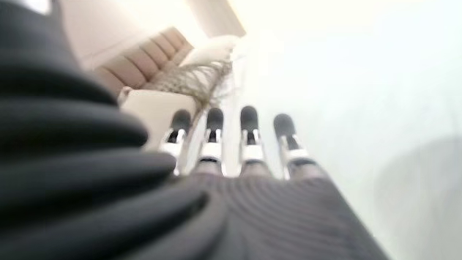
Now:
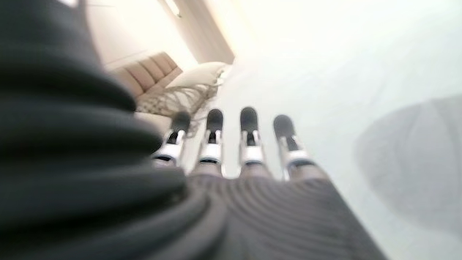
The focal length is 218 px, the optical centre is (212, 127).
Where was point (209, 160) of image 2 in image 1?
on the gripper
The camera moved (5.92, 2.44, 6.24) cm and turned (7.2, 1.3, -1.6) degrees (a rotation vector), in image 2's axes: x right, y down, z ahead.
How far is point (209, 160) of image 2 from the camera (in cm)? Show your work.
In image 1: it moves with the camera, so can't triangulate
Estimated depth ≈ 11.3 cm
